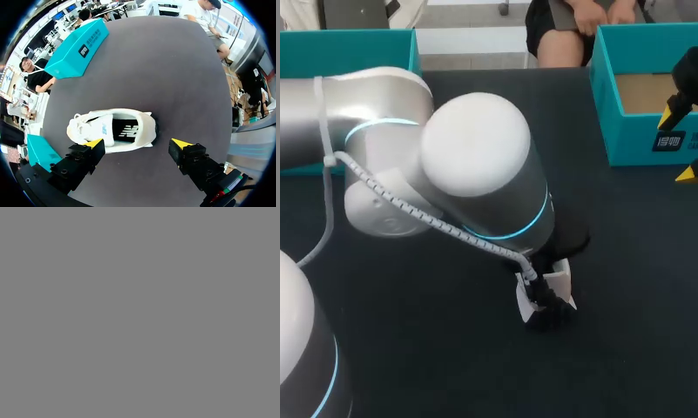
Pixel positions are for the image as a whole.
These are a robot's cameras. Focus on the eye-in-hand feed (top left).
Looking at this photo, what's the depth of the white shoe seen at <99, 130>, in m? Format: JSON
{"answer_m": 0.178}
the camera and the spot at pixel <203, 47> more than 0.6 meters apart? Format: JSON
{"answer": false}
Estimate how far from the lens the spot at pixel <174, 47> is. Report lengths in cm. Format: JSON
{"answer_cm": 31.3}
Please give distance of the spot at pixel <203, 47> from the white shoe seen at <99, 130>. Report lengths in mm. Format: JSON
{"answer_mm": 547}
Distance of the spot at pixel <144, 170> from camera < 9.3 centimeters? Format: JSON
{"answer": false}
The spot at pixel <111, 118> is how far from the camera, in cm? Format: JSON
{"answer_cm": 17.8}
